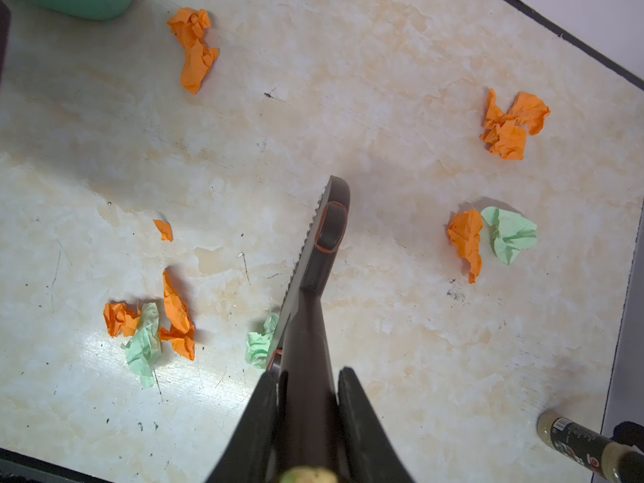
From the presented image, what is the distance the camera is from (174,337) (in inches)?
10.59

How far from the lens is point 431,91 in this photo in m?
0.37

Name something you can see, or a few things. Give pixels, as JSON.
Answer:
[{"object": "brush", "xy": [321, 268]}]

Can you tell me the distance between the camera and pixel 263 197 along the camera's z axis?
12.09 inches

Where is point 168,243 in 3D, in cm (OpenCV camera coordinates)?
(-16.5, 0.1, 28.2)

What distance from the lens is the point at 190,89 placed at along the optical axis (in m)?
0.29

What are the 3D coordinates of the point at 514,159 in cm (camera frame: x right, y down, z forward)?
(25.8, -10.5, 37.5)

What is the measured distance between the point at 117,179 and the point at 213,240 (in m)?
0.12

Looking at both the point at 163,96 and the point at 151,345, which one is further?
the point at 163,96

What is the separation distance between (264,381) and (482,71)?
473 mm

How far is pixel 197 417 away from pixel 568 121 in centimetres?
61.5

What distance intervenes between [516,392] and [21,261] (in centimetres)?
57.8

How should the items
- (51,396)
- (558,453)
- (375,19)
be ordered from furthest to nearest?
(558,453), (375,19), (51,396)

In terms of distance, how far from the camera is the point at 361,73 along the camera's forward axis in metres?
0.34

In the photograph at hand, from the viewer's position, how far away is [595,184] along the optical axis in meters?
0.42

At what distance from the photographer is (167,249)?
0.28m

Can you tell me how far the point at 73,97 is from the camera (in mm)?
266

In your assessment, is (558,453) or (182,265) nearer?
(182,265)
